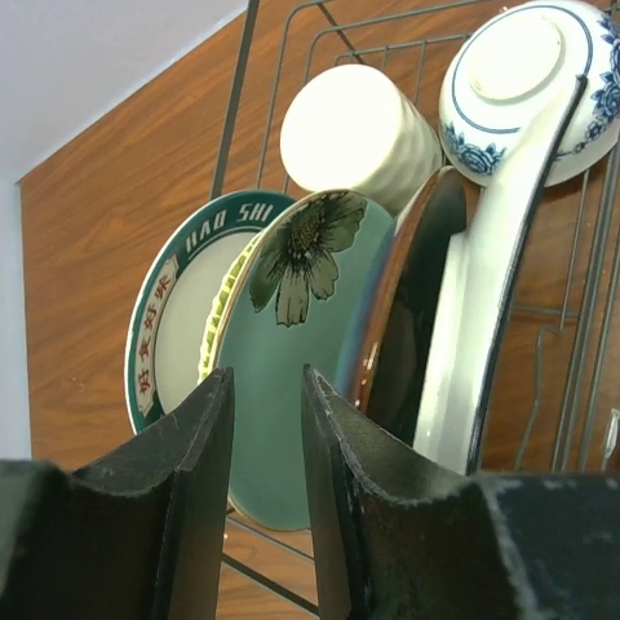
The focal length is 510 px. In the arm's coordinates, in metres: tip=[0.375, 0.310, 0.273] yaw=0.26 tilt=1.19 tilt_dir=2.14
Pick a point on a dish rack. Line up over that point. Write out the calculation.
Dish rack: at (585, 349)
Spot straight below the gripper: (487, 406)
Gap right in the image ≈ 0.063 m
Gap up in the image ≈ 0.034 m
Image right, in the arm's axes = (cos(yaw), sin(yaw)) = (cos(0.26), sin(0.26)) = (0.966, 0.257)
Image up, in the arm's axes = (-sin(yaw), cos(yaw)) = (-0.257, 0.966)
Move = gap right × image right + gap up × image up = 0.063 × (0.966, 0.257) + 0.034 × (-0.257, 0.966) = (0.052, 0.049) m
Goal = tip + move = (0.375, 0.310) + (0.052, 0.049) = (0.427, 0.359) m
Distance to move = √(0.052² + 0.049²) = 0.071 m
Already lined up (within 0.02 m)? 0.071 ≥ 0.02, so no
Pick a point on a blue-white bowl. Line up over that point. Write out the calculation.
Blue-white bowl: at (531, 51)
Spot straight below the gripper: (487, 406)
Gap right in the image ≈ 0.063 m
Gap up in the image ≈ 0.187 m
Image right, in the arm's axes = (cos(yaw), sin(yaw)) = (cos(0.26), sin(0.26)) = (0.966, 0.257)
Image up, in the arm's axes = (-sin(yaw), cos(yaw)) = (-0.257, 0.966)
Move = gap right × image right + gap up × image up = 0.063 × (0.966, 0.257) + 0.187 × (-0.257, 0.966) = (0.013, 0.197) m
Goal = tip + move = (0.375, 0.310) + (0.013, 0.197) = (0.388, 0.507) m
Distance to move = √(0.013² + 0.197²) = 0.197 m
Already lined up (within 0.02 m)? 0.197 ≥ 0.02, so no
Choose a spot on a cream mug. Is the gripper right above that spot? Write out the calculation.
Cream mug: at (353, 134)
Spot straight below the gripper: (487, 406)
Gap right in the image ≈ -0.033 m
Gap up in the image ≈ 0.157 m
Image right, in the arm's axes = (cos(yaw), sin(yaw)) = (cos(0.26), sin(0.26)) = (0.966, 0.257)
Image up, in the arm's axes = (-sin(yaw), cos(yaw)) = (-0.257, 0.966)
Move = gap right × image right + gap up × image up = -0.033 × (0.966, 0.257) + 0.157 × (-0.257, 0.966) = (-0.072, 0.143) m
Goal = tip + move = (0.375, 0.310) + (-0.072, 0.143) = (0.303, 0.453) m
Distance to move = √((-0.072)² + 0.143²) = 0.160 m
Lined up (within 0.02 m)? 0.160 ≥ 0.02, so no
